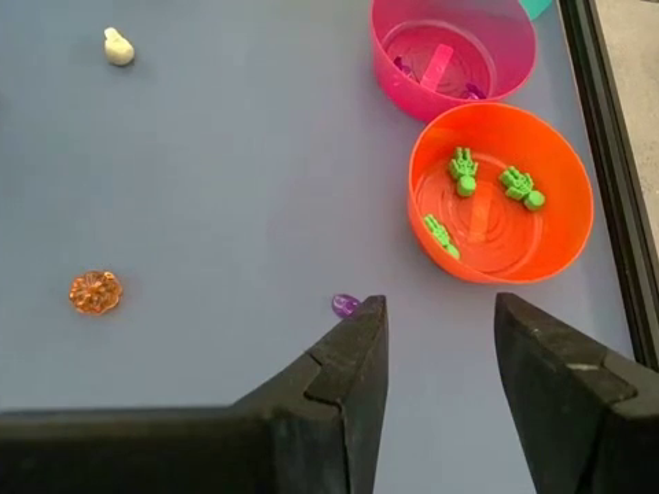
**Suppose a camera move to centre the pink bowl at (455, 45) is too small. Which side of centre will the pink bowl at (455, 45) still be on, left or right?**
right

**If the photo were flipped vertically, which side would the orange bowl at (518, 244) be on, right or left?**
right

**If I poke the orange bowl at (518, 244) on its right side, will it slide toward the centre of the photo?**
yes

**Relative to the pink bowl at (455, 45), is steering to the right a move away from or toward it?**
toward

